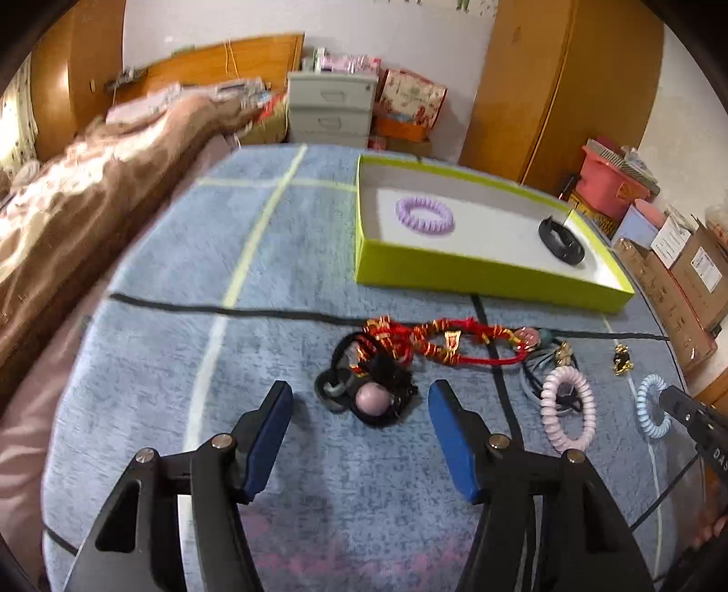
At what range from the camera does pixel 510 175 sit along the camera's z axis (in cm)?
93.8

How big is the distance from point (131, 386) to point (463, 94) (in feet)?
6.18

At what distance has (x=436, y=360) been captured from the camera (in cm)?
14.4

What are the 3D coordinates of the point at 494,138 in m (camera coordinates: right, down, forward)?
(0.648, -0.841, 1.041)

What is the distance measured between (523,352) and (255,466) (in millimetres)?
147

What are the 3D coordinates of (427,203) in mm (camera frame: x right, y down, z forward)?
(62, -101, 238)

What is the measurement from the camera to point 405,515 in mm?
94

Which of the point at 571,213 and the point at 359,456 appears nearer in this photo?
the point at 359,456

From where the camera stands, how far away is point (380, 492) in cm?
10.0

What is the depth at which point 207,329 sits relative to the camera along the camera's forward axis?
0.14m

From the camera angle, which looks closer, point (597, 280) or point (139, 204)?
point (597, 280)

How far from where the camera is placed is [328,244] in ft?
0.64

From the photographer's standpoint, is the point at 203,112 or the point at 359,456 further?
the point at 203,112

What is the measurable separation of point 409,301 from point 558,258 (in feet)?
0.62

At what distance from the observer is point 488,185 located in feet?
0.84

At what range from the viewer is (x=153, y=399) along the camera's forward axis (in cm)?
10.5

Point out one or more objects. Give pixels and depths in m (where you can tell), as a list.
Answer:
- pink coil tie [568, 407]
- purple coil hair tie [424, 215]
- blue coil hair tie [650, 405]
- pink bead [371, 399]: 0.109 m
- brown blanket [91, 205]
- green box [482, 273]: 0.161 m

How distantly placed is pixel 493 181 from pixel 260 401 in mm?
297
